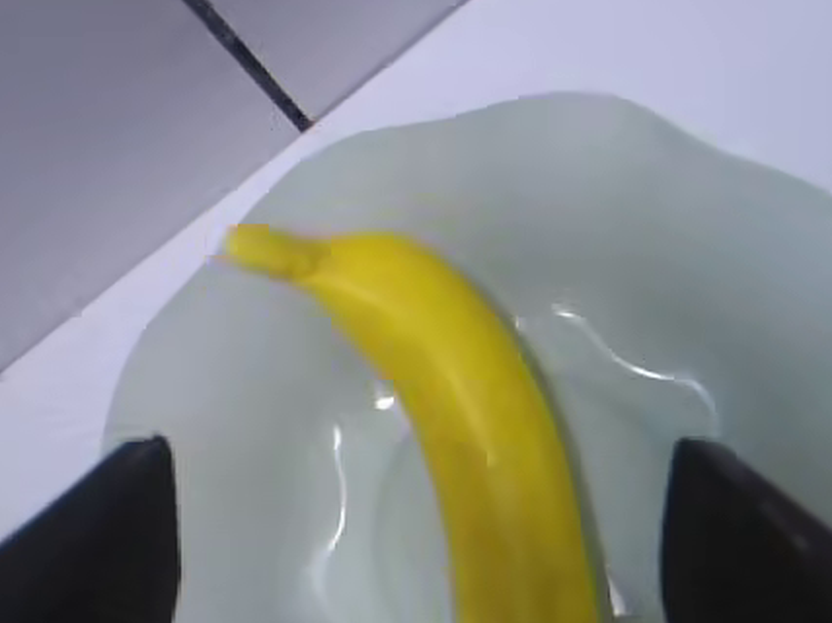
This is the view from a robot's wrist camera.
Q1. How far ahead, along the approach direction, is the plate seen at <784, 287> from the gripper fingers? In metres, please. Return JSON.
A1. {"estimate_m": 0.108}

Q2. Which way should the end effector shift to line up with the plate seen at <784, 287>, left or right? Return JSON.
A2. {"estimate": "right"}

